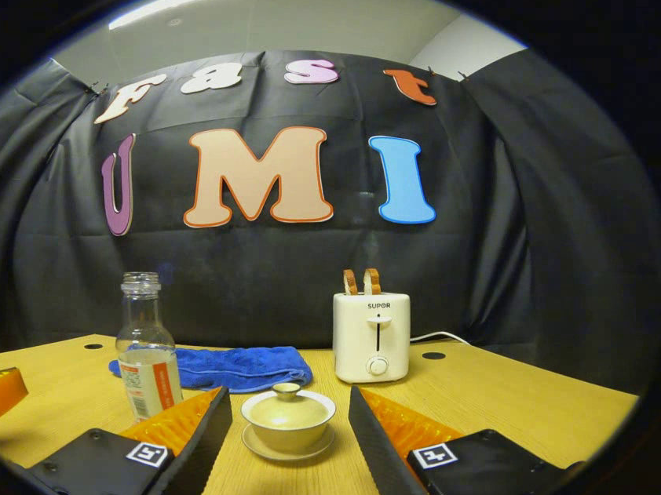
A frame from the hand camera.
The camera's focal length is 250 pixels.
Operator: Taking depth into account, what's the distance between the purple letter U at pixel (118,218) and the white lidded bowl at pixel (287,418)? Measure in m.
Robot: They're about 0.700 metres apart.
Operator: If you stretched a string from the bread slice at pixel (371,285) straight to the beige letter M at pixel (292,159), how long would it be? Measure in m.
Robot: Roughly 0.404 metres in a straight line.
